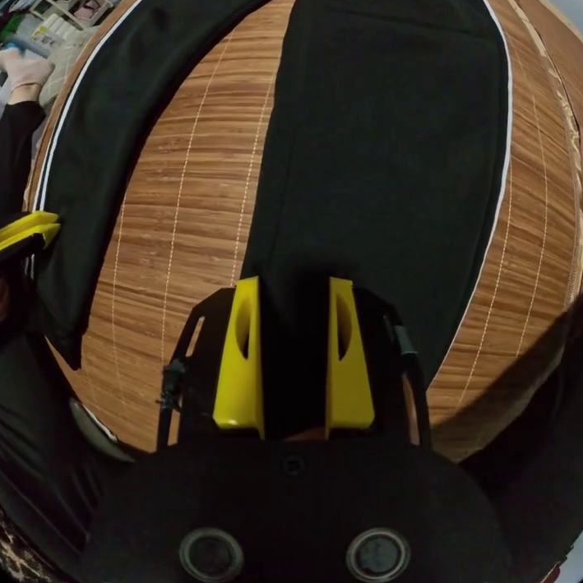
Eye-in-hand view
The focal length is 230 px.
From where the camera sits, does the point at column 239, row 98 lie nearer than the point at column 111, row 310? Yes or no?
yes
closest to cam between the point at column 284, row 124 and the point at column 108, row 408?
point at column 284, row 124
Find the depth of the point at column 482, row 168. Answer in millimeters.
148
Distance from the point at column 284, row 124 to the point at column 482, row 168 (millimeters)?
186
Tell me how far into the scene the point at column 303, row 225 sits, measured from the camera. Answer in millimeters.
175
